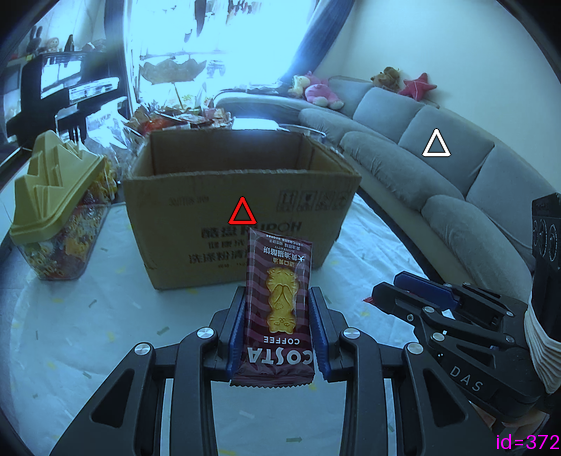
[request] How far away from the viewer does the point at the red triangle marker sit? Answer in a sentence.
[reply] In camera coordinates, the point at the red triangle marker has a depth of 18.9 centimeters.
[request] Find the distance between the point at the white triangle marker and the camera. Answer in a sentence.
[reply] The distance from the camera to the point at the white triangle marker is 110.3 centimeters.
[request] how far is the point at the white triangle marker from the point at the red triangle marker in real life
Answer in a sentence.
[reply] The actual distance between the point at the red triangle marker and the point at the white triangle marker is close to 160.9 centimeters.
